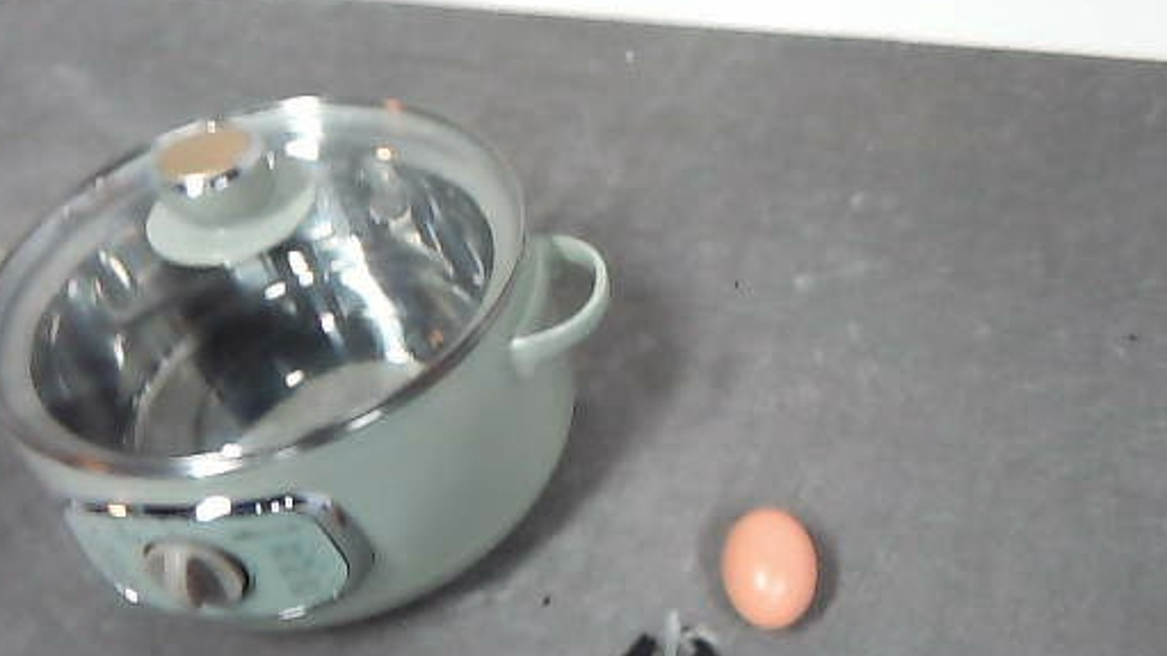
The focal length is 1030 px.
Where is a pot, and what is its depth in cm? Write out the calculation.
Position in the image: (423, 474)
Opposite edges: (65, 517), (524, 206)
Span in the image = √((524 - 65)² + (517 - 206)²) = 554 px
True span ≈ 22.5 cm
Depth = focal length × true span / span in the image = 1030 × 22.5 / 554 = 41.8 cm
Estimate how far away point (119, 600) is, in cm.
50.6
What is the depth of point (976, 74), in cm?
71.7
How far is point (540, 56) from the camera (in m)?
0.780
